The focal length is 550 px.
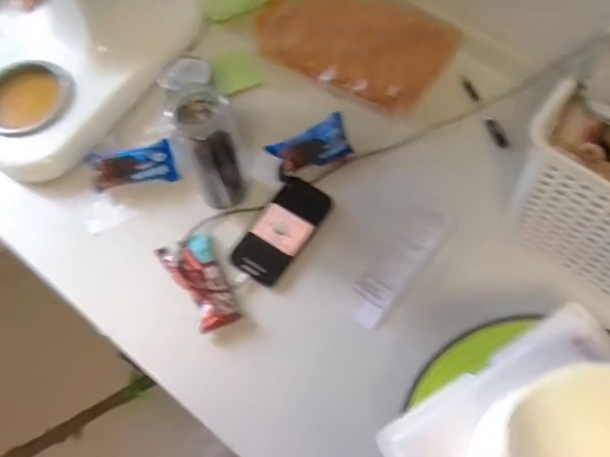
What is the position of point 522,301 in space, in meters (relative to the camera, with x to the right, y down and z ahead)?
(0.275, 0.091, 0.683)

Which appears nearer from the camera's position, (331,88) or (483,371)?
(483,371)

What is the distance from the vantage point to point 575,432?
0.382 meters

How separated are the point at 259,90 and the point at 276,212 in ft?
0.641

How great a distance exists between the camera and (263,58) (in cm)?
84.5

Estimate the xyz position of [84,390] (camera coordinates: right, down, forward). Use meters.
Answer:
(-0.623, 0.461, 1.586)

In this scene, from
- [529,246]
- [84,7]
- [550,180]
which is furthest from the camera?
[84,7]

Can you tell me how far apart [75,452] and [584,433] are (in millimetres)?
1369

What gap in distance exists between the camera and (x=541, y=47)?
751mm

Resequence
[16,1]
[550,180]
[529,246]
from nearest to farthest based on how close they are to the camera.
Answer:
[550,180]
[529,246]
[16,1]

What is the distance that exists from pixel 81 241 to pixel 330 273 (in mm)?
336

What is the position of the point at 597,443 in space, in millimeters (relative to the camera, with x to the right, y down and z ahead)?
(207, 152, 377)

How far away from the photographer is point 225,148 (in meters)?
0.666

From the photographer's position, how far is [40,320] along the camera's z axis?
148.4 centimetres

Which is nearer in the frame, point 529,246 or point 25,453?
point 529,246

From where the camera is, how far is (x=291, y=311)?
2.276 feet

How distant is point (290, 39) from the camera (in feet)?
2.784

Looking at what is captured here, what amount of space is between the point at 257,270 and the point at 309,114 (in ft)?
0.779

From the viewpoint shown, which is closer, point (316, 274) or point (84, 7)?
point (316, 274)

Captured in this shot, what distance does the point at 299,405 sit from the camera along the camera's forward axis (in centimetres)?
67.4

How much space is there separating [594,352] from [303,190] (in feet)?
1.334

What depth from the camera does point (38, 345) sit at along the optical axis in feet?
4.873

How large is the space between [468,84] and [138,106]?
47.8 centimetres
